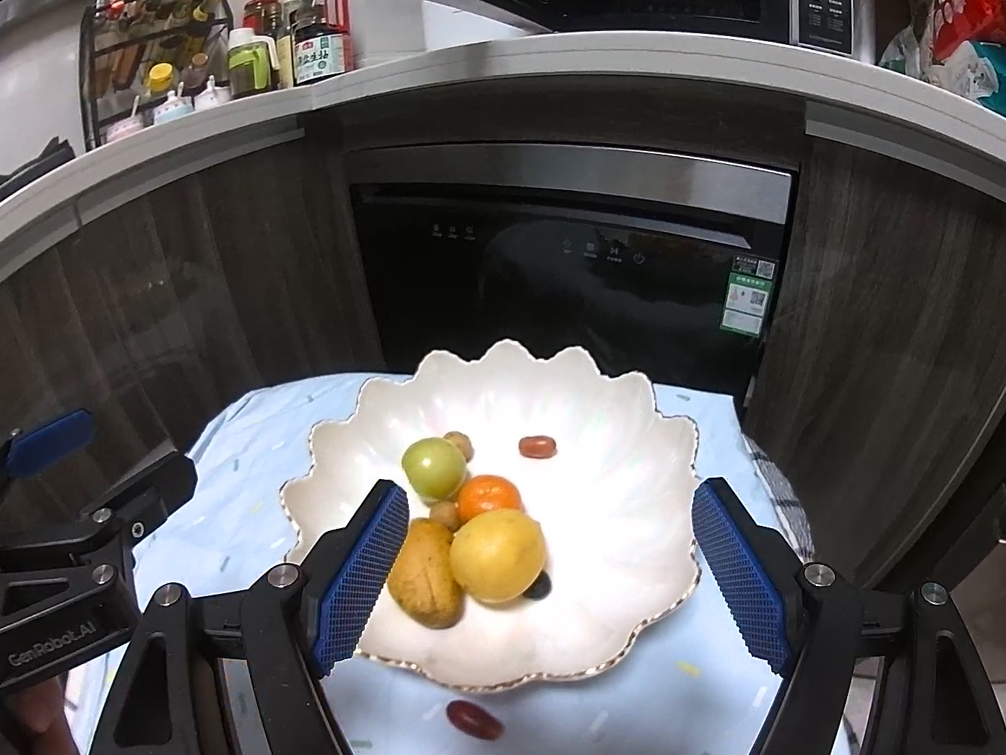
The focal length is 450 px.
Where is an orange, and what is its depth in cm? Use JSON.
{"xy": [484, 493], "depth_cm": 28.8}
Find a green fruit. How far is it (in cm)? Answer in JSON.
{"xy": [432, 464], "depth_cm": 30.4}
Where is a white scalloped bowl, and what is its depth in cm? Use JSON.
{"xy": [609, 499], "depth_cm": 32.2}
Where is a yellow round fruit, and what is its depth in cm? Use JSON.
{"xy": [497, 552], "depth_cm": 22.9}
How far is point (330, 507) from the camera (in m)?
0.28
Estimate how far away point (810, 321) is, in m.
0.40
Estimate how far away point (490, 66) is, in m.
0.37
